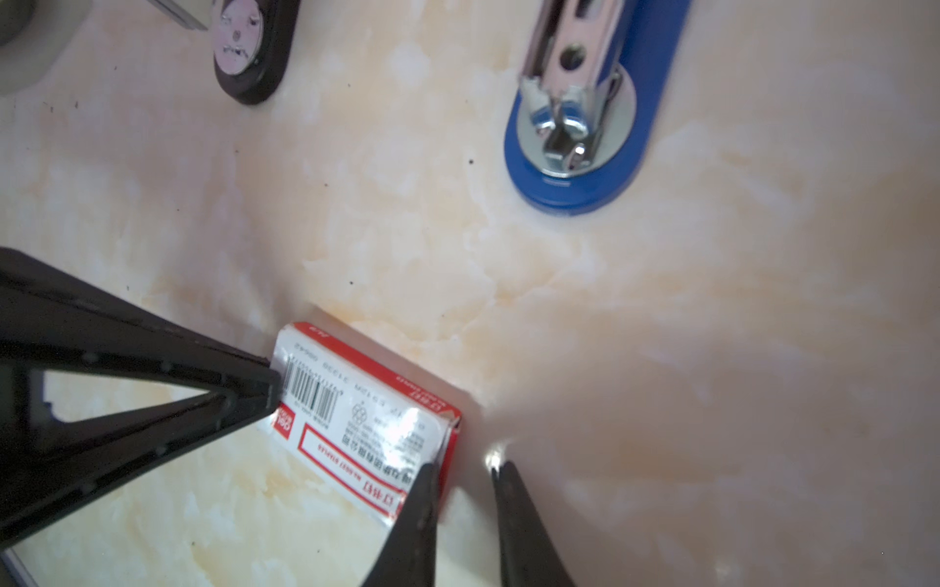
Would the left arm have the shorter reach to the small round shiny metal plate at (239,23), if arms stood at the photo's left and right edges? yes
If the left and right halves of the photo were swapped, would the part of the small round shiny metal plate at (239,23) end up in the left half? no
